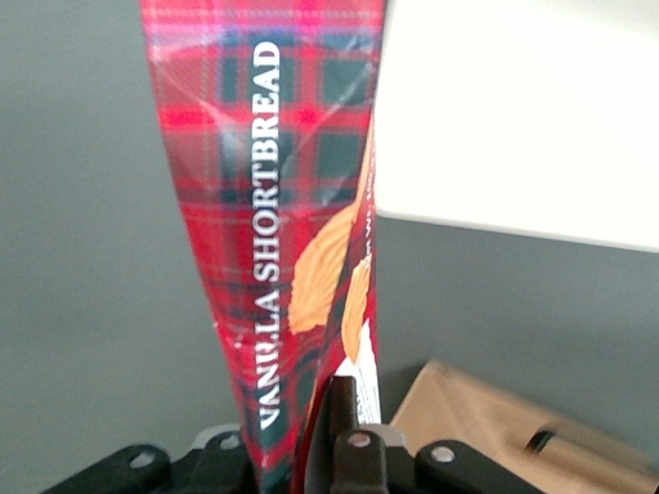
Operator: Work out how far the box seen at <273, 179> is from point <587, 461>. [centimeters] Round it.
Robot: Approx. 48cm.
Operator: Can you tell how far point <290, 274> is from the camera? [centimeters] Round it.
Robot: Approx. 9cm.
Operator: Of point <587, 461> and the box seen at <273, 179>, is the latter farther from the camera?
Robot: No.
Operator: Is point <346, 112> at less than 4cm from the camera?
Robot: No.
